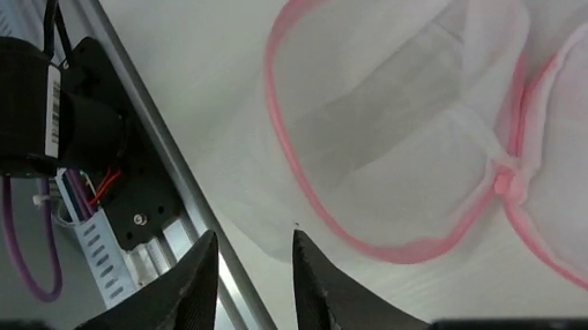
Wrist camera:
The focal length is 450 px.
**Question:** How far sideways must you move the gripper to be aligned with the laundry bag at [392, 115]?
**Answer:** Right 9.0 centimetres

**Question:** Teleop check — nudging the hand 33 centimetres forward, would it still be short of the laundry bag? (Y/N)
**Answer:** N

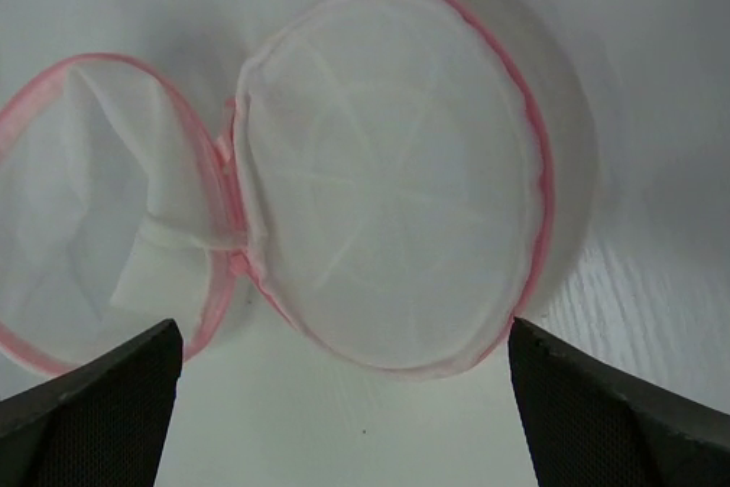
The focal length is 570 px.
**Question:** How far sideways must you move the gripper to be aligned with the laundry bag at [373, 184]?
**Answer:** Right 1.3 centimetres

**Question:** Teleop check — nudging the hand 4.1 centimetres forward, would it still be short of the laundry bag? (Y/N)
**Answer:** Y

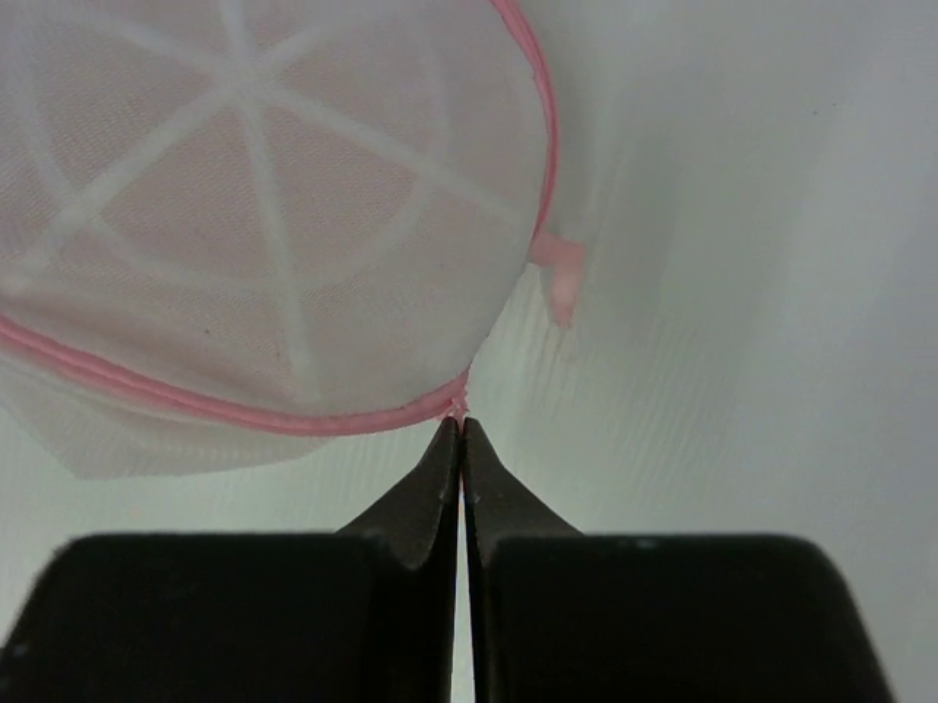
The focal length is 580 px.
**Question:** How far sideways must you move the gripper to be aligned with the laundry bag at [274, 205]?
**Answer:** Left 6.9 centimetres

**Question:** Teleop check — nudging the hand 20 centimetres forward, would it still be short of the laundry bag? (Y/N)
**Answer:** N

